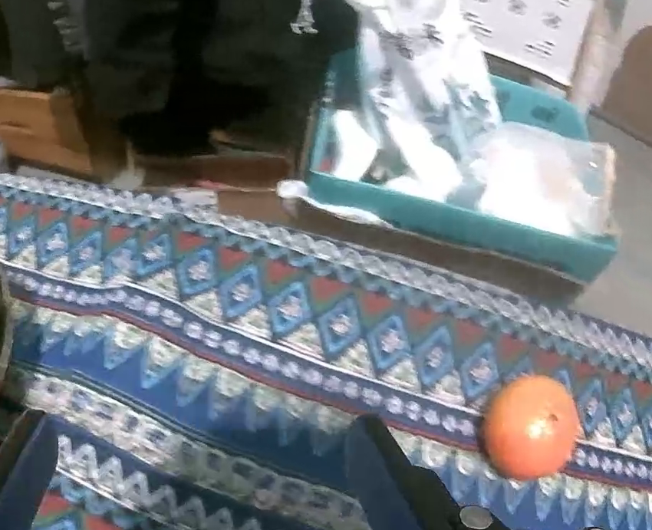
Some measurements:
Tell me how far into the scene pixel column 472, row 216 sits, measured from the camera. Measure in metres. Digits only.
0.445
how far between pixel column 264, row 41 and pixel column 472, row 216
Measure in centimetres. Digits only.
31.7
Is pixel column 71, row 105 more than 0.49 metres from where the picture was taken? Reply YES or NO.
YES
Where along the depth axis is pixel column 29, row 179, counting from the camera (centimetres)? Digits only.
37.8
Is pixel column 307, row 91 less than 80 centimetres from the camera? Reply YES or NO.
YES
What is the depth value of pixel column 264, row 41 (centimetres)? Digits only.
53.1
